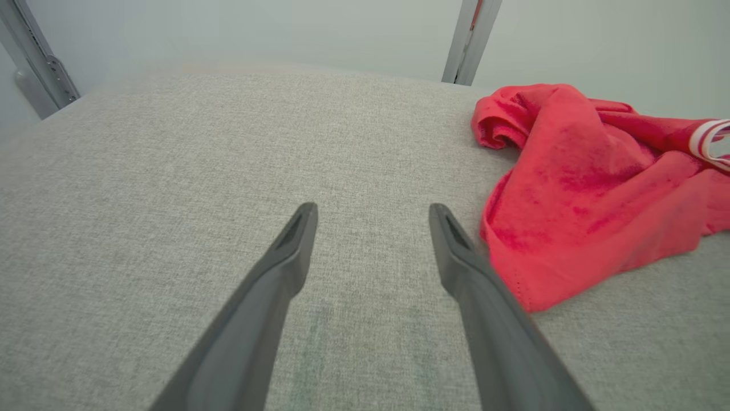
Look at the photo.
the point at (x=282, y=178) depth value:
204mm.
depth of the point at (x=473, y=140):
264mm.
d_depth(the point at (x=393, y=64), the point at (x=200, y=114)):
390mm.
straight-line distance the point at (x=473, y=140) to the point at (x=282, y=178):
178mm.
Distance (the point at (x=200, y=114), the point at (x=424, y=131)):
212mm.
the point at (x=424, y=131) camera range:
268mm.
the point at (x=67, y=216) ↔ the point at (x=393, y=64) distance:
627mm.
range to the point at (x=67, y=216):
166mm.
